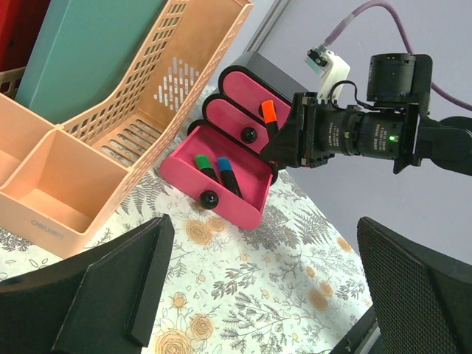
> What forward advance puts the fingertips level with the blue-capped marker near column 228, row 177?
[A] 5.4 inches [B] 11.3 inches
B
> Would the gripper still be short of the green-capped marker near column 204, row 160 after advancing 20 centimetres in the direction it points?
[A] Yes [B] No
A
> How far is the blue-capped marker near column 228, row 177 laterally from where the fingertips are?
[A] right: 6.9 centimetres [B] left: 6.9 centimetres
B
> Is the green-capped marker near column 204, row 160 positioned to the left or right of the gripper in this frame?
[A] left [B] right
A
